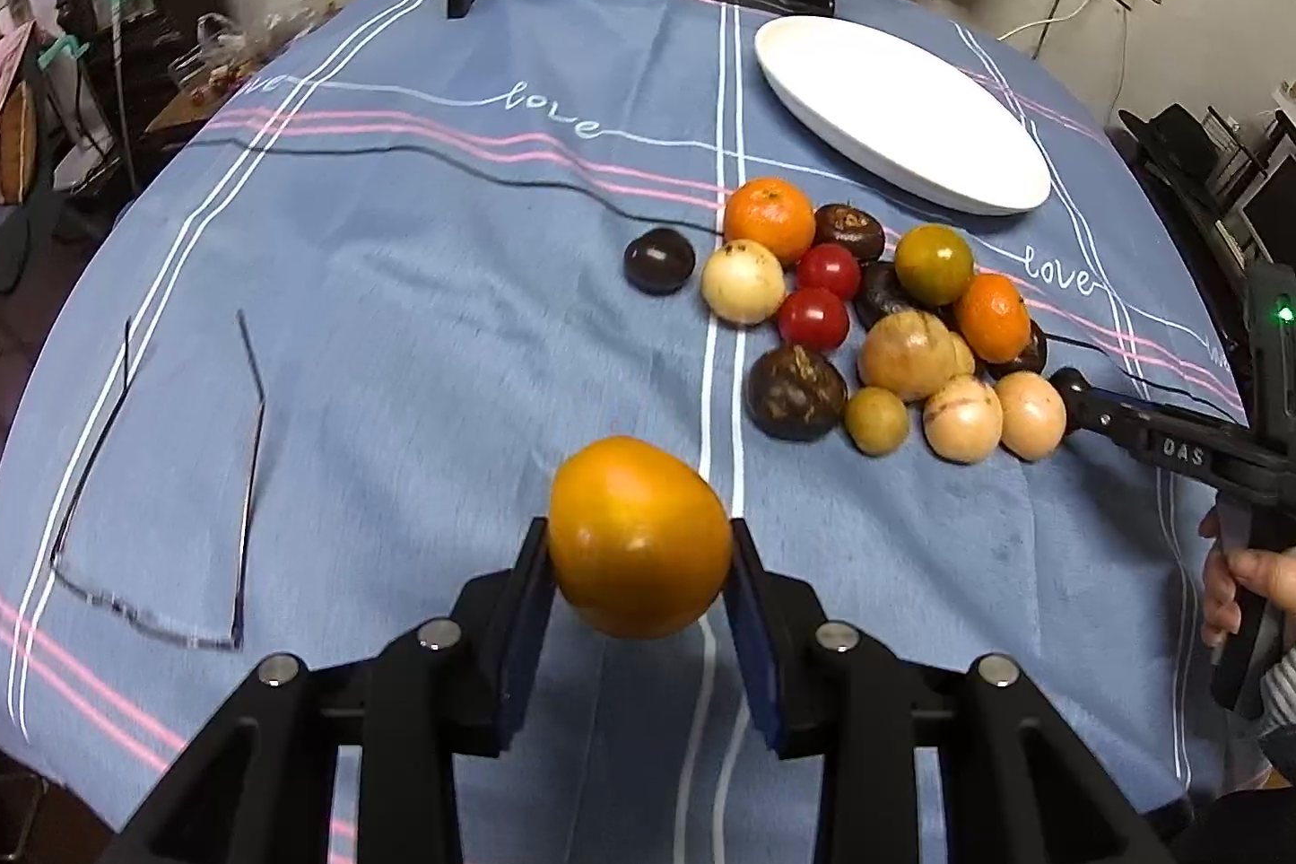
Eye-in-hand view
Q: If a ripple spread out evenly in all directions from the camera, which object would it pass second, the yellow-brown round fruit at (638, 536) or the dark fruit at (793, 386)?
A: the dark fruit
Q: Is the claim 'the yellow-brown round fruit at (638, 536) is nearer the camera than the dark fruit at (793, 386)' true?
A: yes
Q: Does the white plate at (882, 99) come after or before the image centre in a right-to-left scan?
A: before
